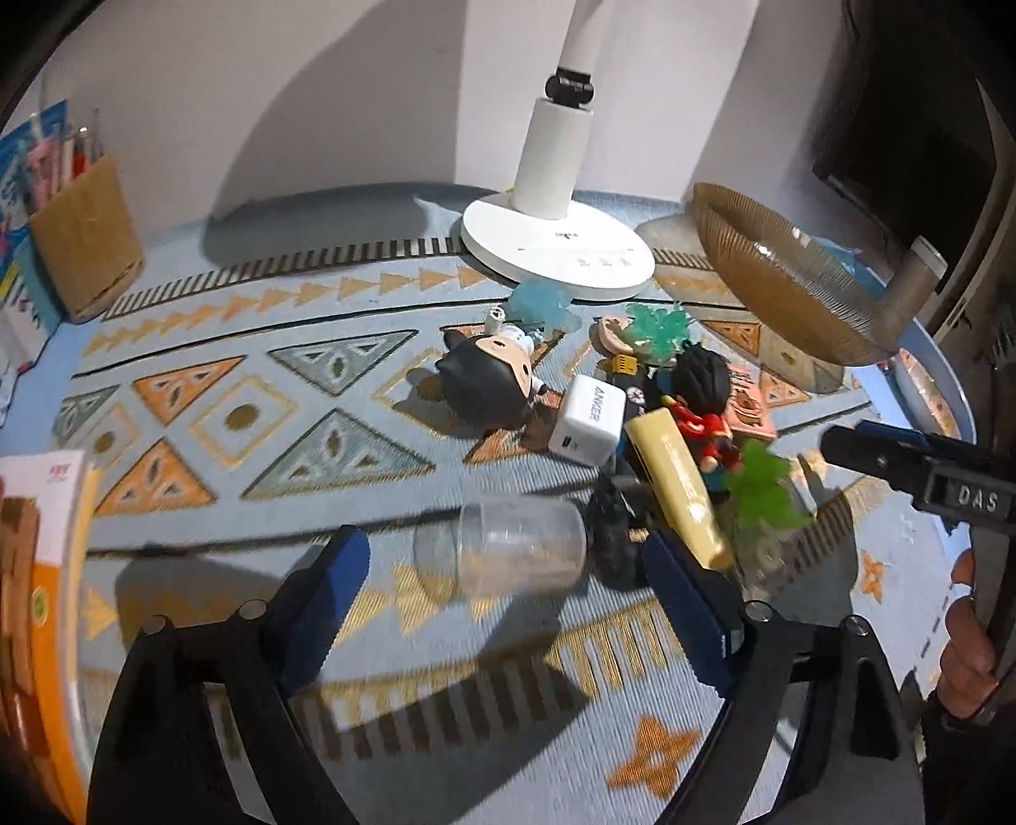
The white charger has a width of 0.03 m.
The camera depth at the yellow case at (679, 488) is 0.15 m.
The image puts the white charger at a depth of 0.16 m.
